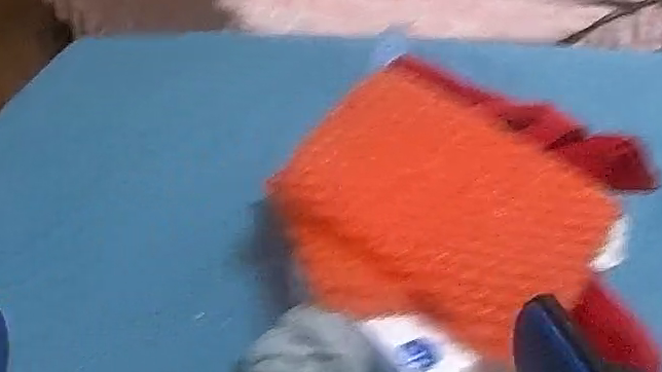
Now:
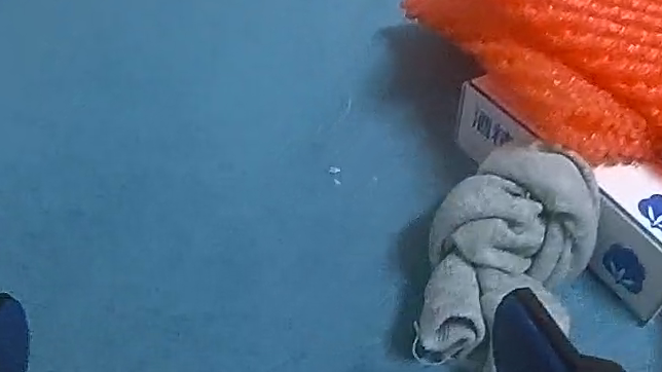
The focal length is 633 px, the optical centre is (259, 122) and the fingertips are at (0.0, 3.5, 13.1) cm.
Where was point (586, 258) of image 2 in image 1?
out of view
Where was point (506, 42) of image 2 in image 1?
[304, 231]
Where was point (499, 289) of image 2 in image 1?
out of view
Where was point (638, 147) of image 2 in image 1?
[403, 305]
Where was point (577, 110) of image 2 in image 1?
[343, 283]
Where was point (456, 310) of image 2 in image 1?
out of view
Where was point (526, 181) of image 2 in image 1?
[306, 331]
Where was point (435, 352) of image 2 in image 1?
out of view
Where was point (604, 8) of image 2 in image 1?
[381, 203]
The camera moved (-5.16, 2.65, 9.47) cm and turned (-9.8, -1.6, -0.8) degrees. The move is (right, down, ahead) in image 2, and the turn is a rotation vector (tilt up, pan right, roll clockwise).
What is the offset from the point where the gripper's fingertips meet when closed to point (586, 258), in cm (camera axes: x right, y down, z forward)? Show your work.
Match in image 1: out of view, so can't triangulate
Depth ≈ 17.1 cm
Right of the camera ≈ 10.0 cm
Down from the camera ≈ 4.2 cm
From the fingertips = (right, down, depth) - fingertips = (10.0, 4.2, 17.1) - (0.0, 3.5, 13.1) = (10.0, 0.7, 4.0) cm
Between the fingers? no
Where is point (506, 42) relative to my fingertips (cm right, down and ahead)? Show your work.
Match in image 1: (304, 231)
Lens distortion: too large to triangulate
Depth ≈ 19.8 cm
Right of the camera ≈ 8.2 cm
Down from the camera ≈ -2.6 cm
From the fingertips = (right, down, depth) - fingertips = (8.2, -2.6, 19.8) - (0.0, 3.5, 13.1) = (8.2, -6.1, 6.7) cm
Between the fingers? no
